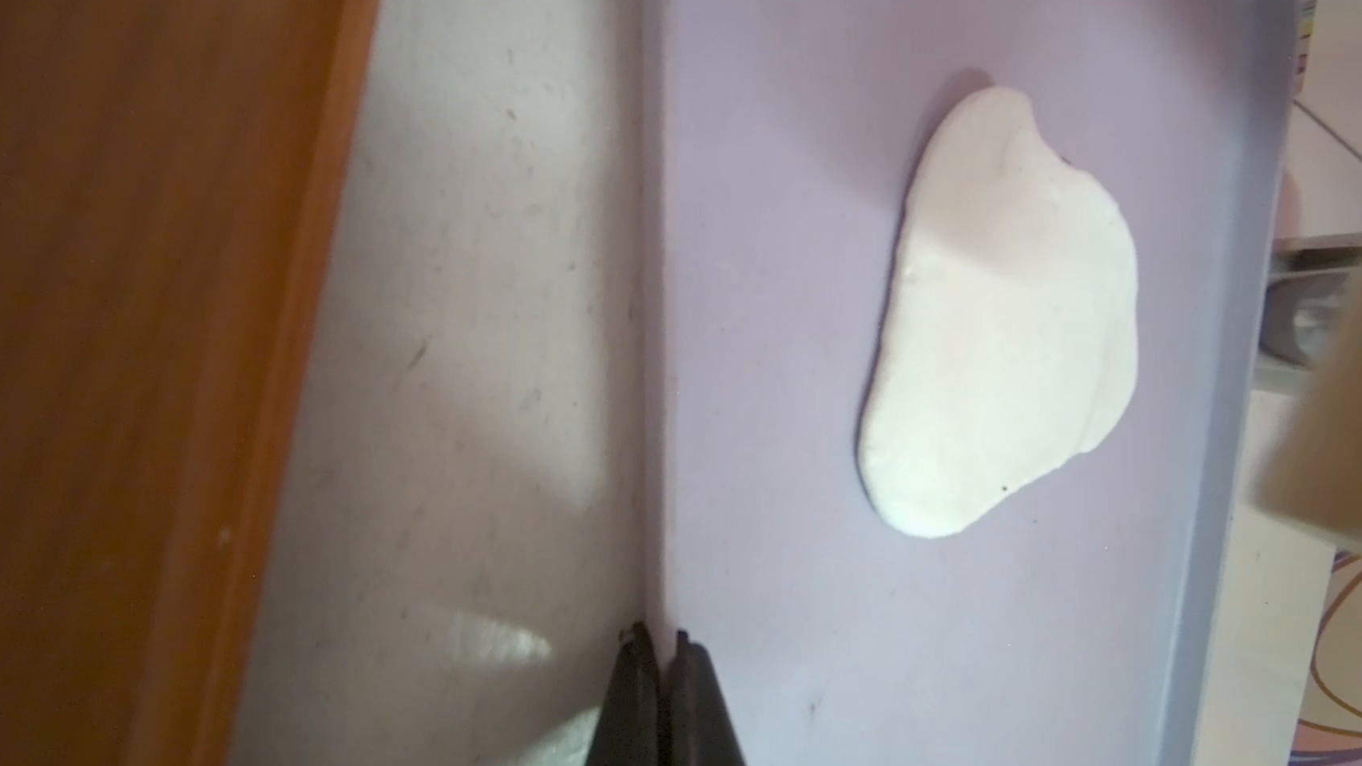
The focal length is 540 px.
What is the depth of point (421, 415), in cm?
7.6
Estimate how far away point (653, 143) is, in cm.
8.3
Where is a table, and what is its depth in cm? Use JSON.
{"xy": [468, 315], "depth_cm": 7.7}
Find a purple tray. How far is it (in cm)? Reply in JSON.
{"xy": [760, 398], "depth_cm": 10.1}
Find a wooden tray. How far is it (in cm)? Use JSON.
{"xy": [93, 315], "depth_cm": 5.6}
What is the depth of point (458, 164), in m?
0.073
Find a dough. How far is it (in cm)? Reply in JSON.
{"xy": [998, 315], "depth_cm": 12.7}
